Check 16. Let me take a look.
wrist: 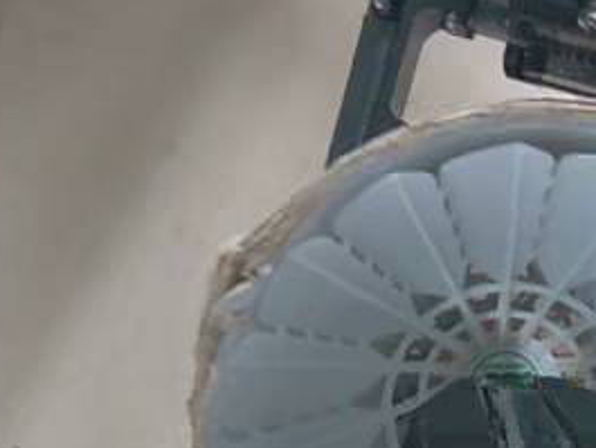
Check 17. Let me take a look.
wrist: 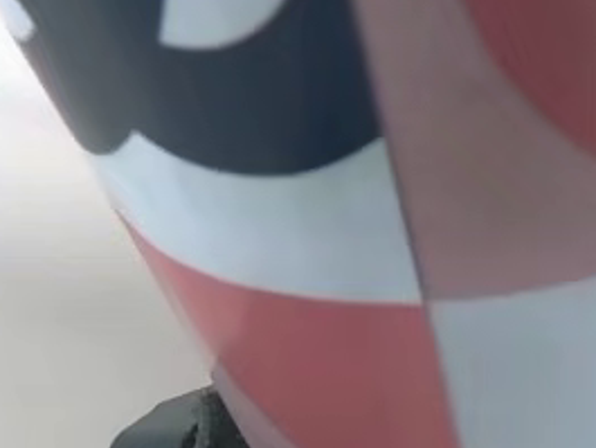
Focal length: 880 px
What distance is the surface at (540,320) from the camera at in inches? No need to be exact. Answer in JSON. {"value_in": 2}
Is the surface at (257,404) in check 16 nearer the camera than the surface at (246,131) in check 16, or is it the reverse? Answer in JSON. {"value": "surface at (257,404) in check 16"}
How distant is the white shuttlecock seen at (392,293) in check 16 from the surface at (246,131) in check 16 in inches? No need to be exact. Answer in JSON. {"value_in": 6}
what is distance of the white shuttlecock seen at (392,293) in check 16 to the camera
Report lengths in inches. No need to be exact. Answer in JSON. {"value_in": 4}
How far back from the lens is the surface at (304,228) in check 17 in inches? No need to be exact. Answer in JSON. {"value_in": 2}
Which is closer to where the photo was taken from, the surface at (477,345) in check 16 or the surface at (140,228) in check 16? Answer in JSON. {"value": "surface at (477,345) in check 16"}
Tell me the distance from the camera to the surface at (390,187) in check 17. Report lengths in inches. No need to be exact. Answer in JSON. {"value_in": 2}
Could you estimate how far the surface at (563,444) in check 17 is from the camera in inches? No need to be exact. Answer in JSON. {"value_in": 2}
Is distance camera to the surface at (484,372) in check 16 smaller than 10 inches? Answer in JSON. {"value": true}
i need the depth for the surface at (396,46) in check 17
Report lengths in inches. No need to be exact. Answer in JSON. {"value_in": 2}
